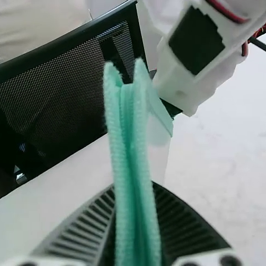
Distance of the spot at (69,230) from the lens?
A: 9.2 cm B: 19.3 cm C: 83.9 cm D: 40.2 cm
A
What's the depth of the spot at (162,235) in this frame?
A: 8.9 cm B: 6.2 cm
A
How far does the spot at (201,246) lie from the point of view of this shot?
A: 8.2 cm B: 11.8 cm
A
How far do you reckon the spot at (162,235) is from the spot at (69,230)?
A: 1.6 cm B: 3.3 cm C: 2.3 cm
B
